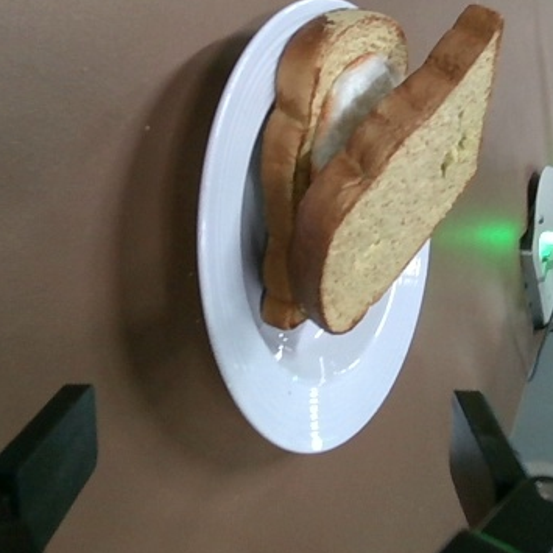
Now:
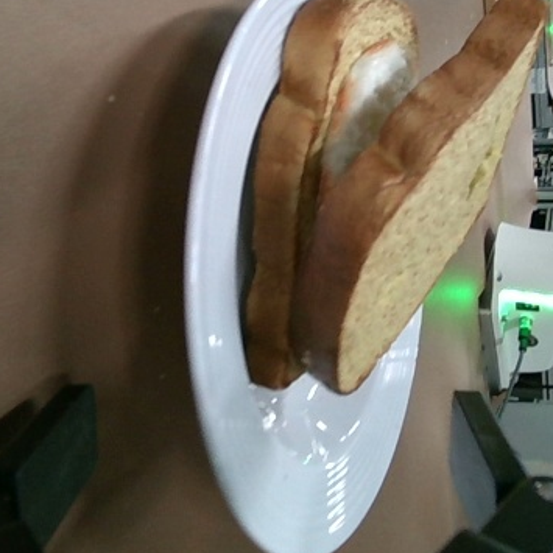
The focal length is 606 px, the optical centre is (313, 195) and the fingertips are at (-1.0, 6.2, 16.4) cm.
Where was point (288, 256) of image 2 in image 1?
[288, 232]
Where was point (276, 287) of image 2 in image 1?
[281, 255]
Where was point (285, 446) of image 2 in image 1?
[293, 372]
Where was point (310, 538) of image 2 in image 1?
[316, 436]
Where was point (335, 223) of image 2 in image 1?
[309, 215]
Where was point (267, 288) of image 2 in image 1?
[275, 256]
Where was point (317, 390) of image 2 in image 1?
[319, 329]
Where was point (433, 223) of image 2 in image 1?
[402, 204]
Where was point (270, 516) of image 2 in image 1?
[278, 422]
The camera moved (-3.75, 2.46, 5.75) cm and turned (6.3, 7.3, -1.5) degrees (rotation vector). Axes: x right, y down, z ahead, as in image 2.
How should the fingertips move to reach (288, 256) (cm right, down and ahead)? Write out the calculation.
In image 1: (288, 232)
Lens distortion: small
Without the rotation = (288, 232) rotated by (-6.3, -7.3, 1.5) degrees = (207, 299)
Parallax in x = 207 - 288 = -81 px
Pixels from centre = 207 - 313 = -106 px
Depth = (focal length * move right - pixels from centre * move ahead) / parallax = (606 * (-3.75) - (-106) * 5.75) / (-81) = (-2272.5 - (-609.5)) / (-81) = -1663 / (-81) = 20.5 cm
Right of the camera = (x - centre x) * depth / focal length = (288 - 313) * 20.5 / 606 = -0.8 cm
Down from the camera = (y - centre y) * depth / focal length = (256 - 195) * 20.5 / 606 = 2.1 cm
Offset = (right, down, depth) - fingertips = (-0.8, 2.1, 20.5) - (-1.0, 6.2, 16.4) = (0.2, -4.1, 4.1) cm
Between the fingers? no
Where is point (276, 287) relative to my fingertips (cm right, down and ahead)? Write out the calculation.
In image 1: (281, 255)
Lens distortion: small
Without the rotation = (281, 255) rotated by (-6.3, -7.3, 1.5) degrees = (199, 323)
Parallax in x = 199 - 276 = -77 px
Pixels from centre = 199 - 313 = -114 px
Depth = (focal length * move right - pixels from centre * move ahead) / parallax = (606 * (-3.75) - (-114) * 5.75) / (-77) = (-2272.5 - (-655.5)) / (-77) = -1617 / (-77) = 21.0 cm
Right of the camera = (x - centre x) * depth / focal length = (276 - 313) * 21.0 / 606 = -1.3 cm
Down from the camera = (y - centre y) * depth / focal length = (287 - 195) * 21.0 / 606 = 3.2 cm
Offset = (right, down, depth) - fingertips = (-1.3, 3.2, 21.0) - (-1.0, 6.2, 16.4) = (-0.3, -3.0, 4.6) cm
Between the fingers? no
